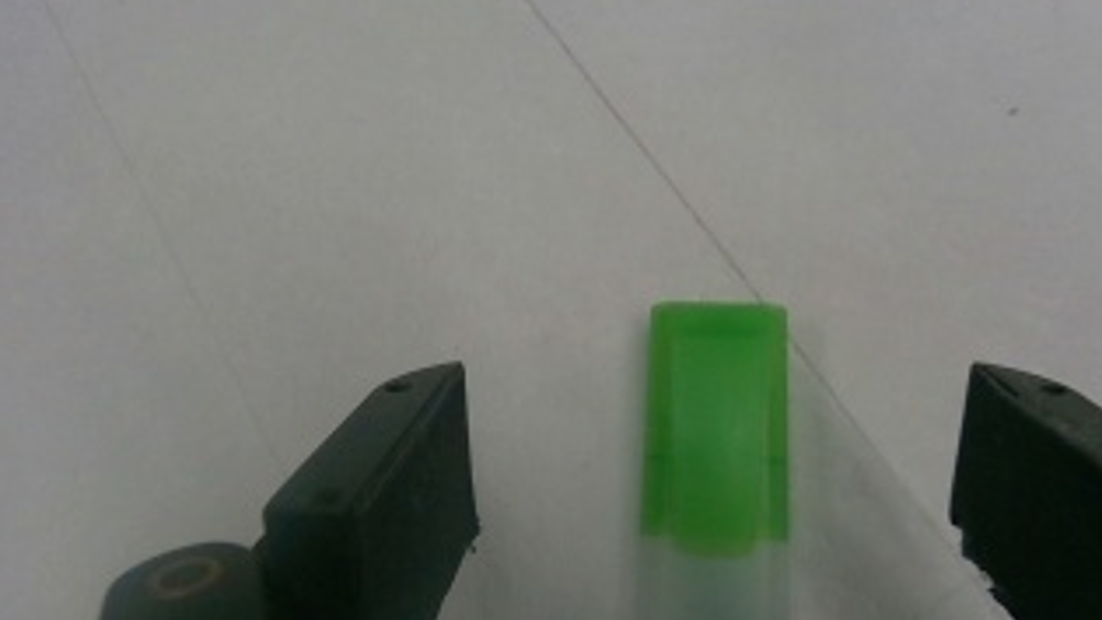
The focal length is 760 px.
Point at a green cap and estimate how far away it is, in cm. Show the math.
Pixel: (715, 373)
Edges: (715, 306), (715, 551)
Size in the image = 551 - 306 = 245 px
Actual size ≈ 4.0 cm
Distance = focal length · actual size / size in the image = 760 · 4.0 / 245 = 12.4 cm
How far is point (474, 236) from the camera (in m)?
0.15
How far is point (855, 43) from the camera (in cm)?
15.5
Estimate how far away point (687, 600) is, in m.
0.12
